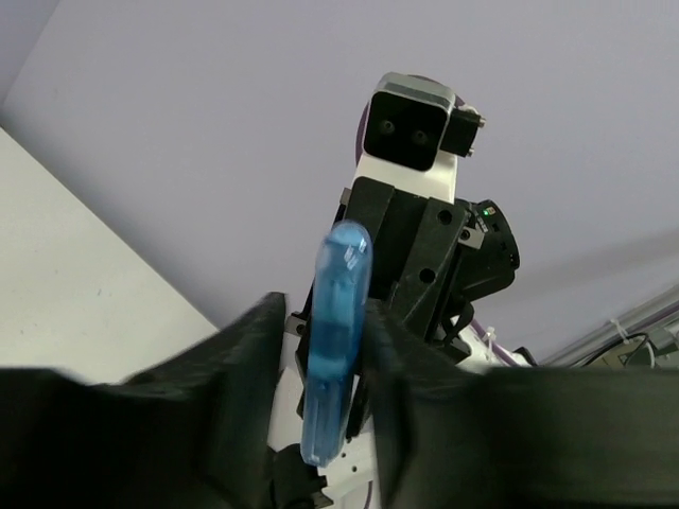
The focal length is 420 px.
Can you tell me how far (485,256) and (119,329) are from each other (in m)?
0.559

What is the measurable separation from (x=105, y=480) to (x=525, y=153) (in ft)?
2.233

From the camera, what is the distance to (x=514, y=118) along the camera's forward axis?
609 mm

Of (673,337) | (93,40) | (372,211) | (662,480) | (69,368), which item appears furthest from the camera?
(93,40)

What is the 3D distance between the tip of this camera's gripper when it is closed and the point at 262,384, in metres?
0.042

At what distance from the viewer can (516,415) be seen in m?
0.033

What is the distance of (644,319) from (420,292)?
65.1 centimetres

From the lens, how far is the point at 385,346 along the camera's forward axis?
0.097 meters

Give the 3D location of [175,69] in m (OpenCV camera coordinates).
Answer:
(-0.263, -0.303, 0.662)

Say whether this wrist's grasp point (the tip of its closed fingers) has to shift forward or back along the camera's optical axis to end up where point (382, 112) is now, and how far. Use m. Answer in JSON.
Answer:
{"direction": "forward", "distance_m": 0.074}

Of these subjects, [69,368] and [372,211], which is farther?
[69,368]

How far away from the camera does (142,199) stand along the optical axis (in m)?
0.756

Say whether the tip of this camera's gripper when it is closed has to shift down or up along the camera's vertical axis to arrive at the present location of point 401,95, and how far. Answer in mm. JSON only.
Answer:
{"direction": "up", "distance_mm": 101}

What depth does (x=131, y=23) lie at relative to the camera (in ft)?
2.122

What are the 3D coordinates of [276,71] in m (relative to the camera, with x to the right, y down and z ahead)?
(-0.098, -0.288, 0.640)

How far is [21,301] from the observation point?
54.1 centimetres

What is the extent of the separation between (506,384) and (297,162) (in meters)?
0.681

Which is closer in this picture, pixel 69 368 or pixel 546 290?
pixel 69 368

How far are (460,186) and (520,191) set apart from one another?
0.091m

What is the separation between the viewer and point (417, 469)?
0.203 ft

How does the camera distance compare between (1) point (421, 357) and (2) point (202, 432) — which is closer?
(2) point (202, 432)

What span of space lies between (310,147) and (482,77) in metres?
0.277

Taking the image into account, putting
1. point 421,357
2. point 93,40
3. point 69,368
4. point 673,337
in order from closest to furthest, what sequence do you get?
1. point 421,357
2. point 69,368
3. point 673,337
4. point 93,40

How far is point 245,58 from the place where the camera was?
0.640 meters

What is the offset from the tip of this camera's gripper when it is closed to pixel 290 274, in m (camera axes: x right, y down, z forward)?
(-0.085, 0.012, 0.619)

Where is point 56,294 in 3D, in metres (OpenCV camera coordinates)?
(-0.401, 0.051, 0.584)

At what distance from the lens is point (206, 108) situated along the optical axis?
678 millimetres
